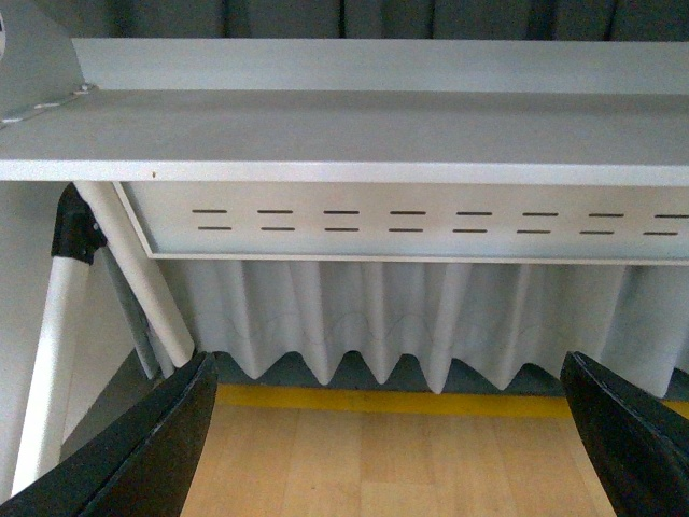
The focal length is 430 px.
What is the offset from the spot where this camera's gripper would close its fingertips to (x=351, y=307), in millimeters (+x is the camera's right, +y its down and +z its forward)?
(4, 54, 658)

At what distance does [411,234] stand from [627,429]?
503mm

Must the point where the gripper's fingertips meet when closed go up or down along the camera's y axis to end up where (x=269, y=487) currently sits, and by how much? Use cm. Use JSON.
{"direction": "down", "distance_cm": 33.1}

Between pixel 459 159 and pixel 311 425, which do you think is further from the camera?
pixel 311 425

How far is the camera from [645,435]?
0.243ft

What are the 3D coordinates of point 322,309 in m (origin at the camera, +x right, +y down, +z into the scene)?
(-0.037, 0.076, 0.726)

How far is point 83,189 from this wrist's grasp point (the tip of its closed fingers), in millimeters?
480

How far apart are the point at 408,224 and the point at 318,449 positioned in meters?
0.423

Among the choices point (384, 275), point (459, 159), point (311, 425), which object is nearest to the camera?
point (459, 159)

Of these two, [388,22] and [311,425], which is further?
[311,425]

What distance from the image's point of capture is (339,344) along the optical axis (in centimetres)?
79.6

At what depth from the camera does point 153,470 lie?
0.241 feet

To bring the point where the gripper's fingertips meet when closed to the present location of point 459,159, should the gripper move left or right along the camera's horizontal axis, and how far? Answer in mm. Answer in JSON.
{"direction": "right", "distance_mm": 87}

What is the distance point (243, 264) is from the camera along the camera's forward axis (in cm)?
69.3

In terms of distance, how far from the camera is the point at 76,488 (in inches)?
2.42

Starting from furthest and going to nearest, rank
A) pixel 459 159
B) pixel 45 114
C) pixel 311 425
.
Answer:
pixel 311 425
pixel 45 114
pixel 459 159

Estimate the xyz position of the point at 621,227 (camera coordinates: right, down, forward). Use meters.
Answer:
(0.365, -0.048, 0.560)

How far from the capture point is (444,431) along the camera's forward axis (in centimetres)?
75.5

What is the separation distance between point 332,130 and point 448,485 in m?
0.572

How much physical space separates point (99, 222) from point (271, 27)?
0.318 metres

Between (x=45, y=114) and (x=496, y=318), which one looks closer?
(x=45, y=114)

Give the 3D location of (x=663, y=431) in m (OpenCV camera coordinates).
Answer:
(0.053, 0.028, 0.071)

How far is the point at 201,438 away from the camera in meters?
0.092

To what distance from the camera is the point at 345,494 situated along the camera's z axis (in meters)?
0.667

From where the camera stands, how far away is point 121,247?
0.539 meters

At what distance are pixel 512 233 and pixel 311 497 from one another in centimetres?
49.6
